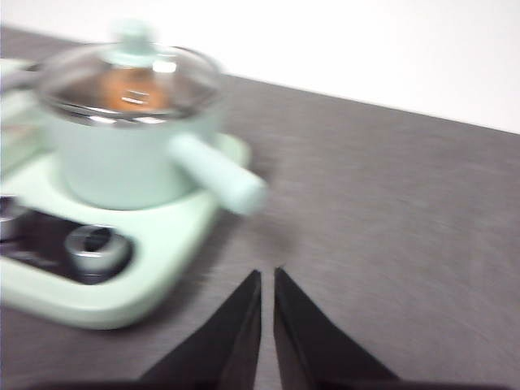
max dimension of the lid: 149 millimetres.
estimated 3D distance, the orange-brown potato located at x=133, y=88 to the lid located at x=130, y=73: 21 millimetres.
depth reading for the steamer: 284 millimetres.
